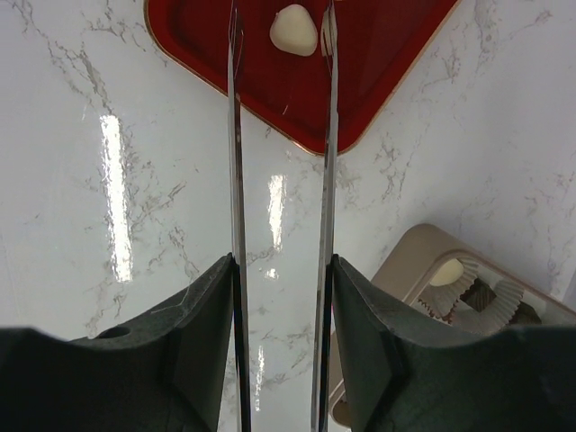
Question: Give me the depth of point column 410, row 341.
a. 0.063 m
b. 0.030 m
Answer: a.

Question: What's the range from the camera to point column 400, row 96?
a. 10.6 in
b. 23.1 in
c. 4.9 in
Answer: a.

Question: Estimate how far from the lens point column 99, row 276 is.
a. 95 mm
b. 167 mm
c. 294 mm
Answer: c.

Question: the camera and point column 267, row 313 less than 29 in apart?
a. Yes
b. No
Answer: a.

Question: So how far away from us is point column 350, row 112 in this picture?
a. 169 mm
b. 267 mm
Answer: b.

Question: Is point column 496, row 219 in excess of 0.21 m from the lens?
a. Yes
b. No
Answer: a.

